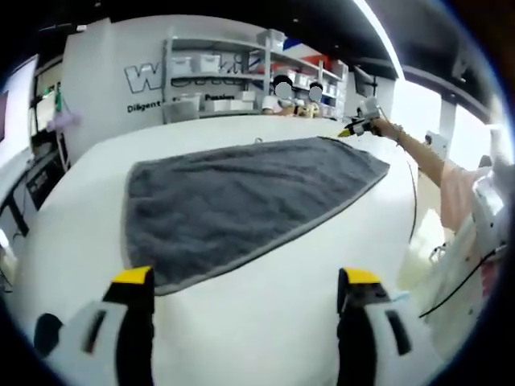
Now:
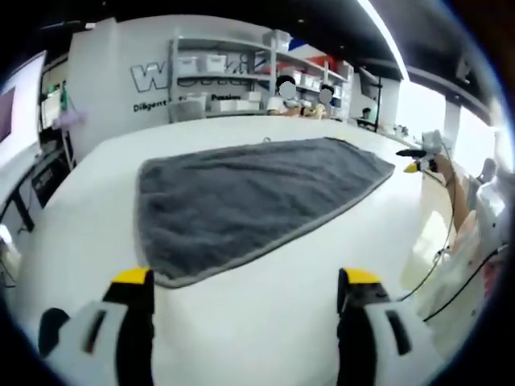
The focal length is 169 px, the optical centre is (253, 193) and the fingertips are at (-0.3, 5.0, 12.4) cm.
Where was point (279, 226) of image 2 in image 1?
[265, 232]
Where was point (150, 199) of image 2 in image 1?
[137, 204]
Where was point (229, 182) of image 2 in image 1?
[219, 185]
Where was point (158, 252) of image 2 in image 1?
[143, 259]
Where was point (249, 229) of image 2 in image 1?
[234, 235]
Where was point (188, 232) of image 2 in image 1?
[174, 238]
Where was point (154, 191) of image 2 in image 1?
[141, 196]
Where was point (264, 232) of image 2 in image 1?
[250, 238]
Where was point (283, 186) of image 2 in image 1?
[272, 189]
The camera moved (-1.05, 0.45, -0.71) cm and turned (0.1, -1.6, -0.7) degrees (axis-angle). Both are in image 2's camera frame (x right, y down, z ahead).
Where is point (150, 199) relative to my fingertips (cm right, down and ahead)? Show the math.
Same point in image 1: (137, 204)
Lens distortion: too large to triangulate
Depth ≈ 20.3 cm
Right of the camera ≈ -14.3 cm
Down from the camera ≈ 0.9 cm
Offset = (right, down, depth) − fingertips = (-14.3, 0.9, 20.3) − (-0.3, 5.0, 12.4) = (-14.0, -4.1, 7.9) cm
Would closing now pinch that exact spot? no
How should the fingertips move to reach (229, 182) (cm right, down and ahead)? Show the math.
Same point in image 1: (219, 185)
Lens distortion: small
With the camera's turn undone = (219, 185) rotated by (-0.1, 1.6, 0.7) degrees = (224, 185)
Parallax in x = 224 − 229 = -5 px, too small to triangulate
Depth ≈ 25.6 cm
Right of the camera = (x − centre x) × depth ÷ focal length = (229 − 253) × 25.6 ÷ 169 = -3.6 cm
Down from the camera = (y − centre y) × depth ÷ focal length = (182 − 193) × 25.6 ÷ 169 = -1.7 cm
Offset = (right, down, depth) − fingertips = (-3.6, -1.7, 25.6) − (-0.3, 5.0, 12.4) = (-3.3, -6.7, 13.2) cm
Would closing now pinch that exact spot? no
